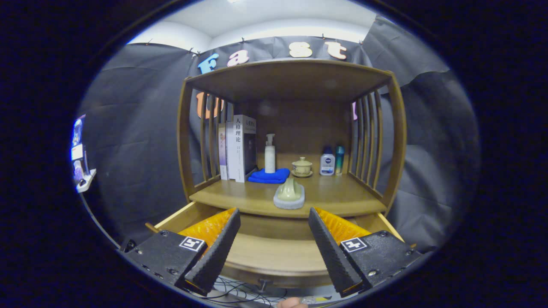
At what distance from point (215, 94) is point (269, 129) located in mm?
288

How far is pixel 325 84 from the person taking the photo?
0.353 meters

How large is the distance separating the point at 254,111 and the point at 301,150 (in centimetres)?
29.2

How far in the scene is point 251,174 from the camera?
1.631 ft

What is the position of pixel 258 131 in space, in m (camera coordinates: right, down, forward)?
(-0.084, -0.126, 0.607)

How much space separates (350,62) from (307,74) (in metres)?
0.125

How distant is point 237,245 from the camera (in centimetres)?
27.5

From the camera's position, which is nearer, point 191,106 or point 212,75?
point 212,75

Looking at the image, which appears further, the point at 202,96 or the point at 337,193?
the point at 202,96

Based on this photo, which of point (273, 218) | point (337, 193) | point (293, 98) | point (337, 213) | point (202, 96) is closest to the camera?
point (337, 213)

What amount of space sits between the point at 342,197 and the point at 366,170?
0.546ft

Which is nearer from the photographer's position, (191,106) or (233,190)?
(233,190)

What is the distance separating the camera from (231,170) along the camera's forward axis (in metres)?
0.486

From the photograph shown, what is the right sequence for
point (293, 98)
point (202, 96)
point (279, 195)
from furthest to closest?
point (202, 96)
point (293, 98)
point (279, 195)

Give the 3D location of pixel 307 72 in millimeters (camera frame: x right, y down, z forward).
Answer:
(75, -247, 286)

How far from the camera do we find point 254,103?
573mm

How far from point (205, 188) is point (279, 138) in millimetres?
380

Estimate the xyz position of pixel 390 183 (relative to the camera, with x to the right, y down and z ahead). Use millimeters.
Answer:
(273, 76, 243)

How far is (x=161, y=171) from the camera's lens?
2.592 feet

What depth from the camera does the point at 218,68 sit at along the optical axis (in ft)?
2.900

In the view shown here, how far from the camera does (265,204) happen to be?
1.049 ft

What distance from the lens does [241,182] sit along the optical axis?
47.2cm

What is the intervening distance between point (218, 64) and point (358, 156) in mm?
1325
